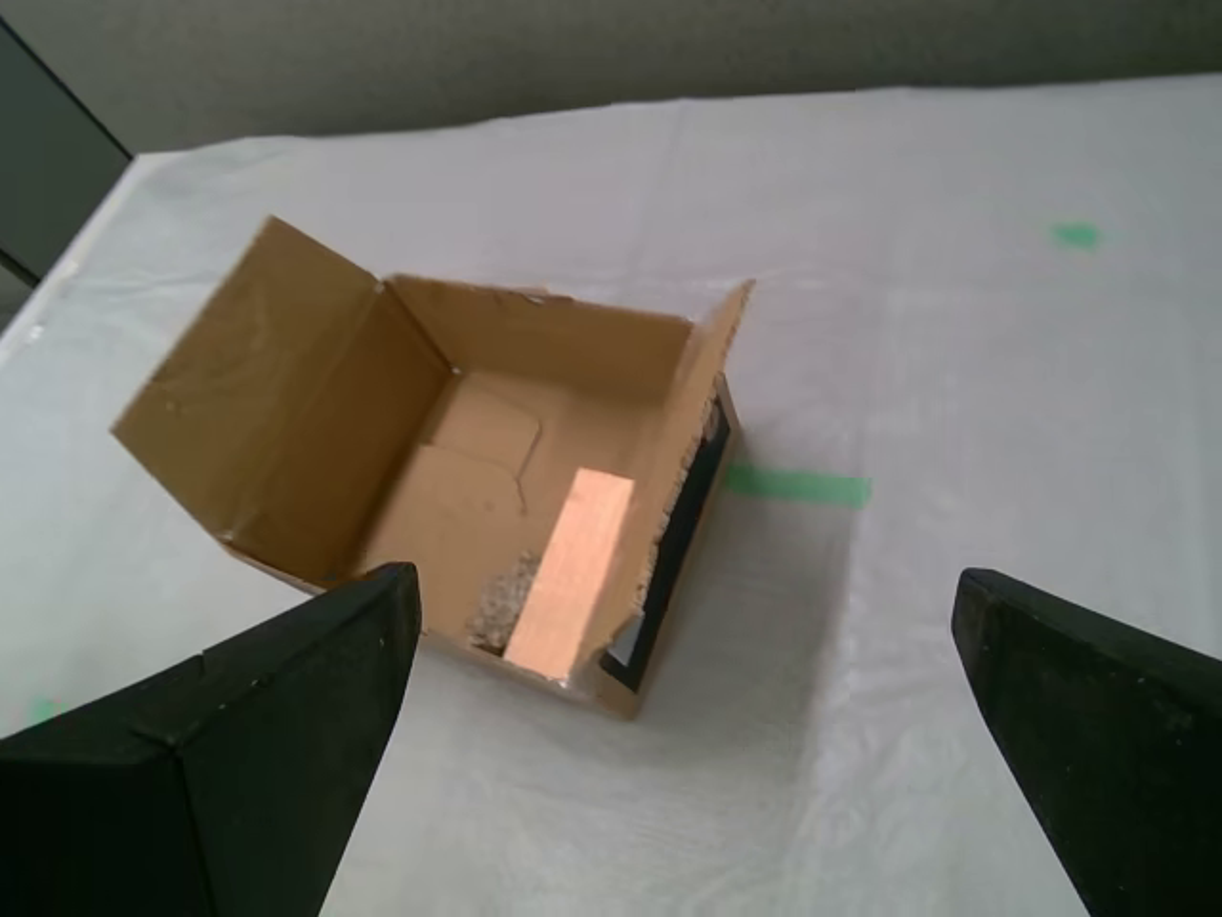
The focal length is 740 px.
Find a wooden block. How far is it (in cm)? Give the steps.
Location: (545, 644)
Edge pixels: (535, 670), (611, 474)
Size in pixels = √((611 - 535)² + (670 - 474)²) = 210 px
Real size ≈ 11.8 cm
Distance from the camera = focal length × real size / size in pixels = 740 × 11.8 / 210 = 41.6 cm
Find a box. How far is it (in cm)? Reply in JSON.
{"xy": [524, 444], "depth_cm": 51.8}
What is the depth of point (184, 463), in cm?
39.9
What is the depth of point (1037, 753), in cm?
8.8
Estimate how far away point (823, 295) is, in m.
0.520
